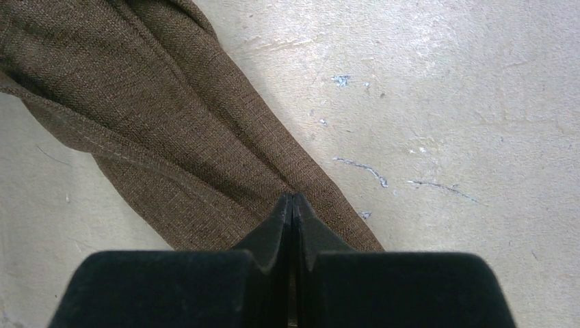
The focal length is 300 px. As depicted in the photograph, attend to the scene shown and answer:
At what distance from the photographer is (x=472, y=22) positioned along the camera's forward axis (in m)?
0.141

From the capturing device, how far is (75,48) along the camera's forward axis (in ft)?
0.459

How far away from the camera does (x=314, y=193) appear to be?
0.147 m

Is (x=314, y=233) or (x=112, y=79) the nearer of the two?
(x=314, y=233)

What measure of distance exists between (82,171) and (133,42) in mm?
81

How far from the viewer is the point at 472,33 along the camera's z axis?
0.464ft

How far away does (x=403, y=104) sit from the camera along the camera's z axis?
148 millimetres

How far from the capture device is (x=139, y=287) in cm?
3.1

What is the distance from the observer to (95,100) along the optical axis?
0.141 m

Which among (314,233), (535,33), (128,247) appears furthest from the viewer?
(128,247)

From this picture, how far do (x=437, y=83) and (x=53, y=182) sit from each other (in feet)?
0.719

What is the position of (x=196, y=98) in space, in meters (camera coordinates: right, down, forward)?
(-0.049, -0.035, 0.146)

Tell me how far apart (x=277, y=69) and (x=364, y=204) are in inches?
3.27

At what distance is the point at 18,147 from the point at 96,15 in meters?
0.098

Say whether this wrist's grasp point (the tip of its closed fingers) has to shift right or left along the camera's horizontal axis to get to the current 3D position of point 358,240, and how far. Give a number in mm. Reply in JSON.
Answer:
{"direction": "right", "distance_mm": 34}

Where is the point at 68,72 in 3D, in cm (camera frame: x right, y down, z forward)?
(-10.9, -4.7, 14.1)

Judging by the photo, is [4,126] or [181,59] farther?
[4,126]

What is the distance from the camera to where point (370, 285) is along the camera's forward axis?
3.1 centimetres

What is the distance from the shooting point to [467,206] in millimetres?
150

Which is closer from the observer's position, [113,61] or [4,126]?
[113,61]

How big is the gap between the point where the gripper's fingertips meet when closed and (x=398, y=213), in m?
0.055

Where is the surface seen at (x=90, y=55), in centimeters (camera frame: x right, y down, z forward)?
(-9.8, -5.5, 14.1)

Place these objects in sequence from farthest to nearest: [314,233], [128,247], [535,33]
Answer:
[128,247]
[535,33]
[314,233]

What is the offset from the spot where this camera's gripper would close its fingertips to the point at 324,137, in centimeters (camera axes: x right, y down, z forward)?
(1.6, -3.2, 0.4)

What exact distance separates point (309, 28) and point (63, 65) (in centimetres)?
12.0

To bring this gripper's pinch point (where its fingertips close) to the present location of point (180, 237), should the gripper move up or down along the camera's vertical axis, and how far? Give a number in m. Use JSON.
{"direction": "down", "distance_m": 0.019}

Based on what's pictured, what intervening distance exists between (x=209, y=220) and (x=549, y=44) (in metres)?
0.183
